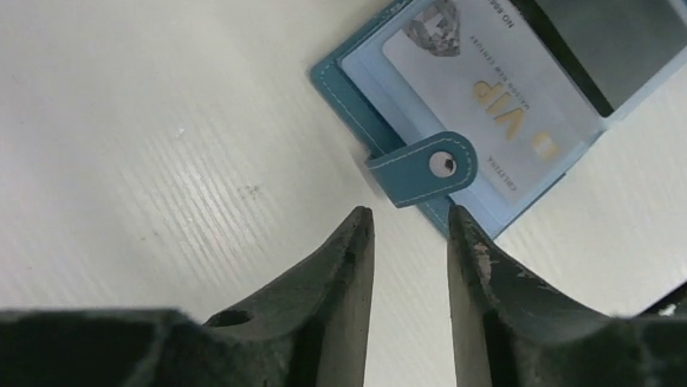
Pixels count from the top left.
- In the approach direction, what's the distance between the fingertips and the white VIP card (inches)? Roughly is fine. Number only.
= 3
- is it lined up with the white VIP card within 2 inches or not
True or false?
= true
